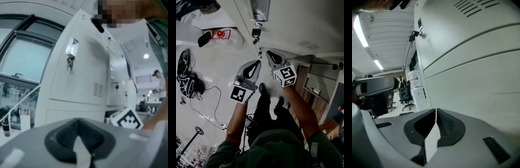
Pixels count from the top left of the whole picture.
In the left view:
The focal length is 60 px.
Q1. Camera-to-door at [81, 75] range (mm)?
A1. 229 mm

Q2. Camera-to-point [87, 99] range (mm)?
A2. 230 mm

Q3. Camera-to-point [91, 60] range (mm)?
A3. 277 mm

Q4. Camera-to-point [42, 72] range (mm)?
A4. 717 mm

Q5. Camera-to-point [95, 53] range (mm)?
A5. 309 mm

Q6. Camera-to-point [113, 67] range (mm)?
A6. 415 mm

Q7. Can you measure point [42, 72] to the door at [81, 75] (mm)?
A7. 765 mm

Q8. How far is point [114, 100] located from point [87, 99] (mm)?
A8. 237 mm

